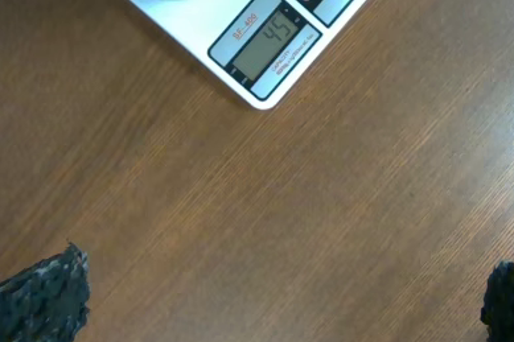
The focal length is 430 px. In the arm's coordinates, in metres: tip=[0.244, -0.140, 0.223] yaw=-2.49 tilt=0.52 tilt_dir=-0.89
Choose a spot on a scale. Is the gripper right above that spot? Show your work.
Scale: at (257, 23)
Spot straight below the gripper: (298, 195)
Error right in the image ≈ -0.031 m
Error up in the image ≈ 0.126 m
Image right, in the arm's axes = (cos(yaw), sin(yaw)) = (cos(-2.49), sin(-2.49)) = (-0.795, -0.606)
Image up, in the arm's axes = (-sin(yaw), cos(yaw)) = (0.606, -0.795)
Move = error right × image right + error up × image up = -0.031 × (-0.795, -0.606) + 0.126 × (0.606, -0.795) = (0.101, -0.081) m
New position = tip + move = (0.244, -0.140) + (0.101, -0.081) = (0.345, -0.221) m
Length of the move = √(0.101² + (-0.081)²) = 0.129 m
Lined up (within 0.02 m)? 0.129 ≥ 0.02, so no
